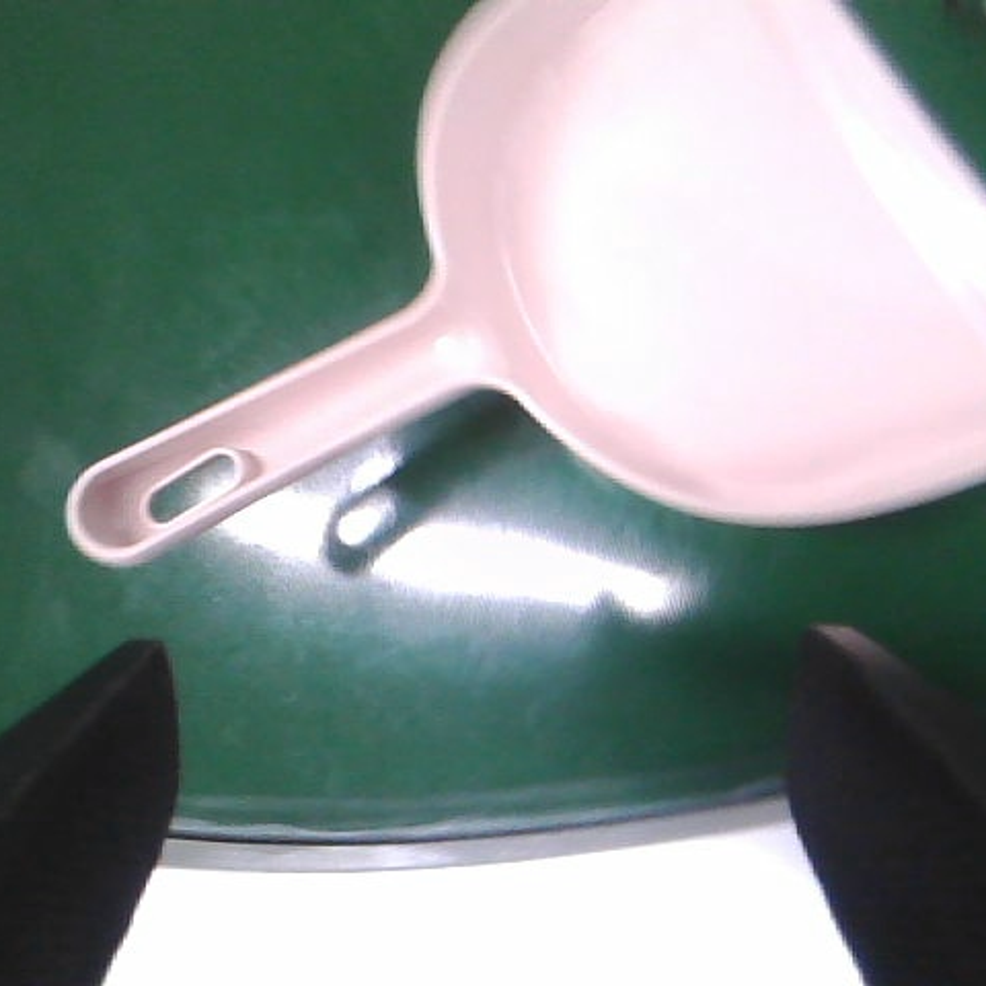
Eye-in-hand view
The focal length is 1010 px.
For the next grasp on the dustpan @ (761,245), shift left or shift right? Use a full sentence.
The dustpan @ (761,245) is positioned to the gripper's right.

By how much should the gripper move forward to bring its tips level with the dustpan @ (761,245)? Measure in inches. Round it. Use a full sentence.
The gripper's remaining advance to be level with the dustpan @ (761,245) is 10 inches.

